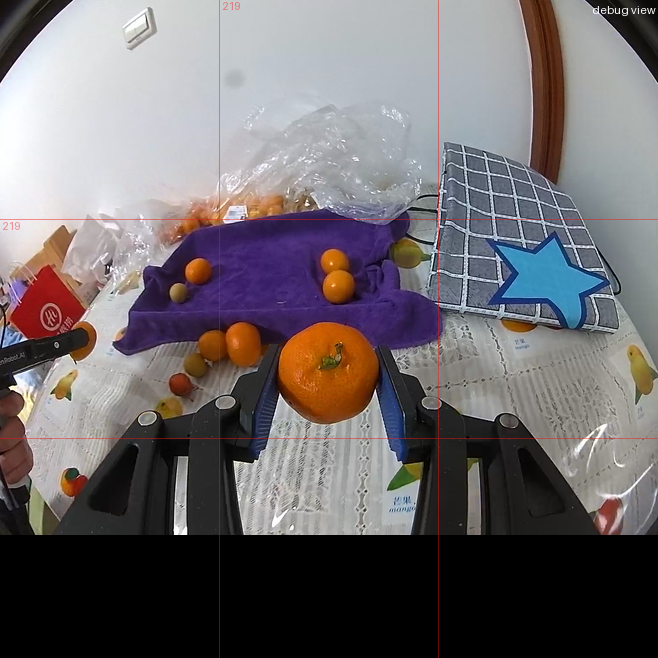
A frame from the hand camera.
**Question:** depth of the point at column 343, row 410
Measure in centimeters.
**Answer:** The point at column 343, row 410 sits about 8.8 cm away.

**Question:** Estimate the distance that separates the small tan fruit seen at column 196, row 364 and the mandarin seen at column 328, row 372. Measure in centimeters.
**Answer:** It comes to 19.5 cm.

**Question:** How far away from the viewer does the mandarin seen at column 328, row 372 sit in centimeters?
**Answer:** Estimated at 9.0 cm.

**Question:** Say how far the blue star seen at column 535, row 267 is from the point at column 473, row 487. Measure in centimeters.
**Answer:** Looks like 23.7 cm.

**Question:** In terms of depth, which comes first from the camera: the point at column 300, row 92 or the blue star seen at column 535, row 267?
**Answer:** That's the blue star seen at column 535, row 267.

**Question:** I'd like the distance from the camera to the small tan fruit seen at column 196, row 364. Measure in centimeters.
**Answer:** 22.5 cm or so.

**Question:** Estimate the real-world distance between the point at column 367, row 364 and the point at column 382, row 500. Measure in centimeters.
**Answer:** Somewhere around 11.7 cm.

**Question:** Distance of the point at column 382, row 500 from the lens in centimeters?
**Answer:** Approximately 12.0 cm.

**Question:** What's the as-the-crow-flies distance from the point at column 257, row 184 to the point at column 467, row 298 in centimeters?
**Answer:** Around 42.6 cm.

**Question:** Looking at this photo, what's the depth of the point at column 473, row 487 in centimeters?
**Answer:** 11.1 cm.

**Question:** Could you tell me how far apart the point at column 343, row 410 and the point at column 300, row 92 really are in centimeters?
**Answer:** The distance is about 51.9 cm.

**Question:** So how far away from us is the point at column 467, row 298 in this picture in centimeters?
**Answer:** Around 22.6 cm.

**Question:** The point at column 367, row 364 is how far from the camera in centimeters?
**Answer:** 9.5 cm.

